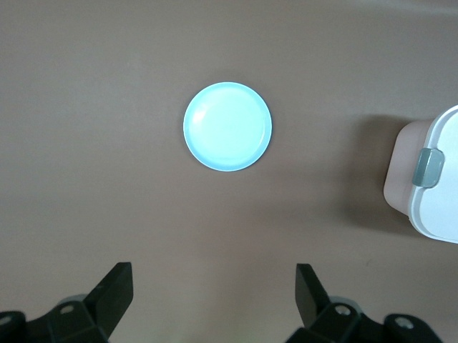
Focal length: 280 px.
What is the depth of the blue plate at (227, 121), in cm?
58.2
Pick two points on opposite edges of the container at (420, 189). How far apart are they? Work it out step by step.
Real span ≈ 21.2 cm
Edges: (420, 121), (420, 232)
Span in the image = 232 − 121 = 111 px
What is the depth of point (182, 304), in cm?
65.6
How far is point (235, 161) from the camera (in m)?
0.60
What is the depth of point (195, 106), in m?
0.58
